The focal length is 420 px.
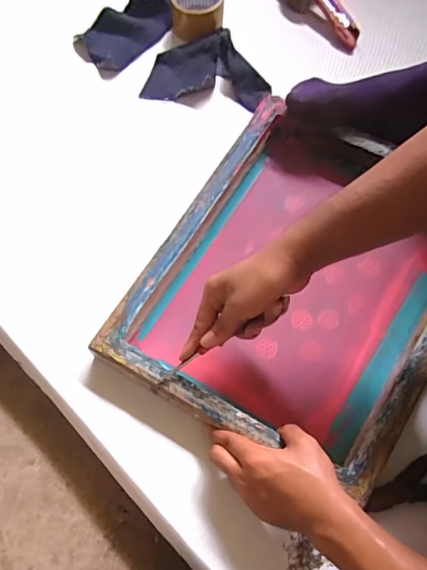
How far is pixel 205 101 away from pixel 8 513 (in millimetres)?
667

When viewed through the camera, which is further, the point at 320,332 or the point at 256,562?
the point at 320,332

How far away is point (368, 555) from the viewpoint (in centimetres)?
33.5

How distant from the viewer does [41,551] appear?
0.464 m

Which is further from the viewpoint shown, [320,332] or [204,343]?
[320,332]

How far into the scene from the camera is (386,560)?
32.8cm

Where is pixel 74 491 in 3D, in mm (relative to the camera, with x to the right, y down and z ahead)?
(-189, 281, 502)

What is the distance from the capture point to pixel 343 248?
0.434 meters

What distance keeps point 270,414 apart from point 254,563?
173 millimetres

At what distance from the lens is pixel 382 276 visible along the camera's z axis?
584 mm

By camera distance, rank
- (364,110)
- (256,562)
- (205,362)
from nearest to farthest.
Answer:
(256,562) → (205,362) → (364,110)

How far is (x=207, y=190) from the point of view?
1.973ft

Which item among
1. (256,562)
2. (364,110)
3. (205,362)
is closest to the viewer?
(256,562)

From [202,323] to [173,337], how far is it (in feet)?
0.333

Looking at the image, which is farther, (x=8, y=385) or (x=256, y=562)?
(x=8, y=385)

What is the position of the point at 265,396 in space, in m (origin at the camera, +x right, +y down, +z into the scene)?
(0.063, 0.147, 0.516)

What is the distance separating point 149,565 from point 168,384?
0.243m

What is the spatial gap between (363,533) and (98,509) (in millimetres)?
332

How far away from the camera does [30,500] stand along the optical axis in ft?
1.622

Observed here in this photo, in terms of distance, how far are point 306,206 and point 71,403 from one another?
418 mm

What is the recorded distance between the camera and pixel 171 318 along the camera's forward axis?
21.94 inches

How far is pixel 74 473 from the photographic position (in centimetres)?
51.0

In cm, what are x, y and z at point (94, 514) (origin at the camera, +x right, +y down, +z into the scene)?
(-15.9, 30.8, 49.1)
